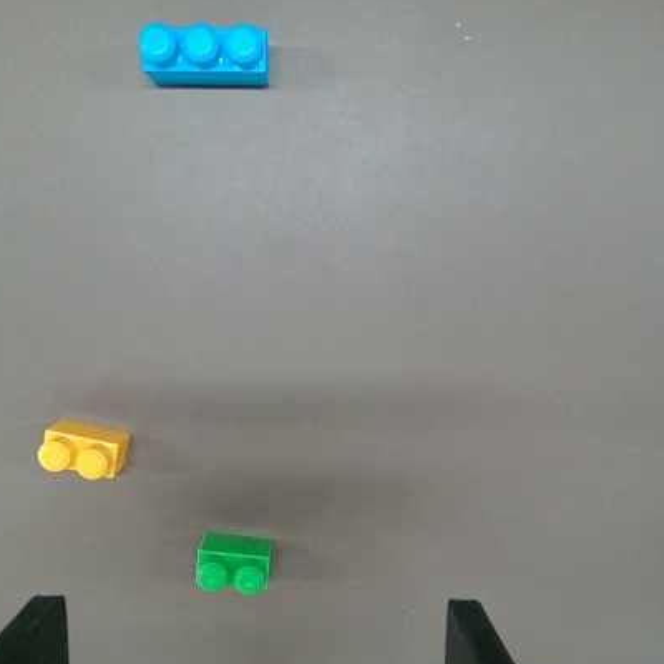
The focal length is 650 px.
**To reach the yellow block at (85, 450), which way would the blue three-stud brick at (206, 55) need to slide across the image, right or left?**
Left.

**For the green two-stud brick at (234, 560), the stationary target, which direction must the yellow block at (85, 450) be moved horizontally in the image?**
Right.

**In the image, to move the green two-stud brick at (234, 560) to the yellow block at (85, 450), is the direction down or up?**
Up.

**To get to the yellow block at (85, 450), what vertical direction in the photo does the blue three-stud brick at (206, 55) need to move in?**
Down.

